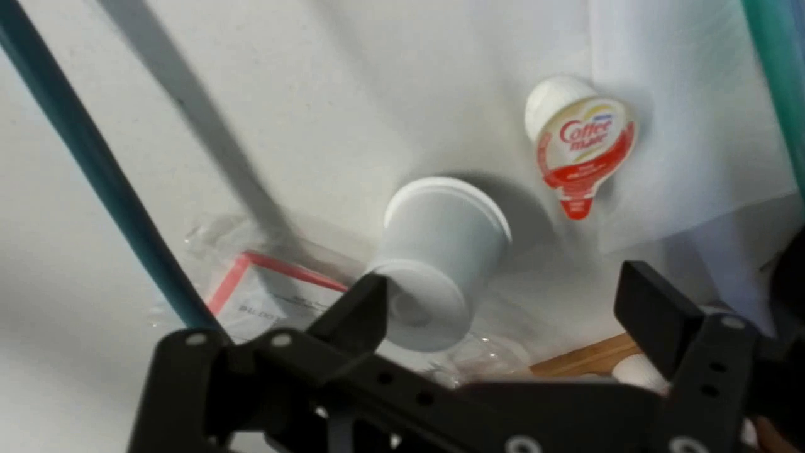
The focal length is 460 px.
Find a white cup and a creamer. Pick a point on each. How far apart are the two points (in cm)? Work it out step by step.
White cup: pixel (443, 233), depth ≈ 15.6 cm
Creamer: pixel (581, 145), depth ≈ 15.2 cm
Difference across the image ≈ 5.4 cm
Depth difference = 15.6 − 15.2 = 0.4 cm
Total distance = √(difference across the image² + depth difference²) = √(5.4² + 0.4²) = 5.4 cm
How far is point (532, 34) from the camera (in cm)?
15.6
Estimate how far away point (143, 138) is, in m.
0.146
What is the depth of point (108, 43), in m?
0.130
